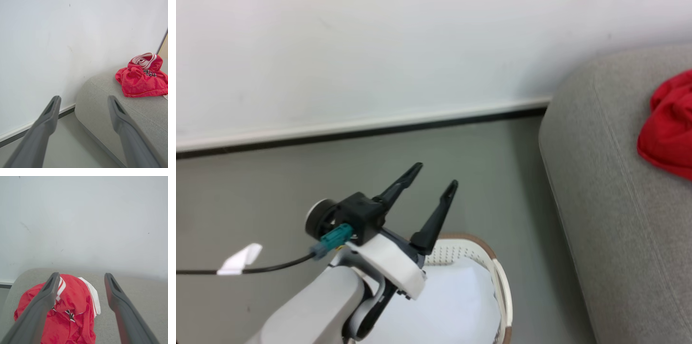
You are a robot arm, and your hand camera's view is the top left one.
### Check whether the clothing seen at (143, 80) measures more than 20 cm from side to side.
no

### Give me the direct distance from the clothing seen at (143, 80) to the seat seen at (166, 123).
Around 15.1 cm, point to point.

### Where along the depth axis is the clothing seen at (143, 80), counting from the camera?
About 39.8 cm from the camera.

